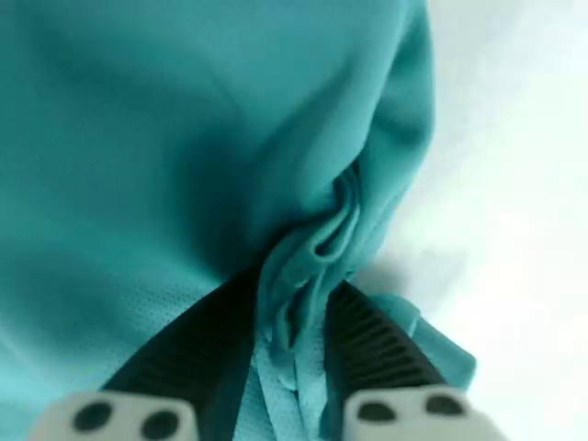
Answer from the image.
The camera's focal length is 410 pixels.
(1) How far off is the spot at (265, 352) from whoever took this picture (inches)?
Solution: 5.0
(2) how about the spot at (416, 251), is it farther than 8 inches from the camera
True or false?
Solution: false
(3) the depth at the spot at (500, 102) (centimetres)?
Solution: 11.3
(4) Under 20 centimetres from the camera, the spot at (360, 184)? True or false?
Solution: true
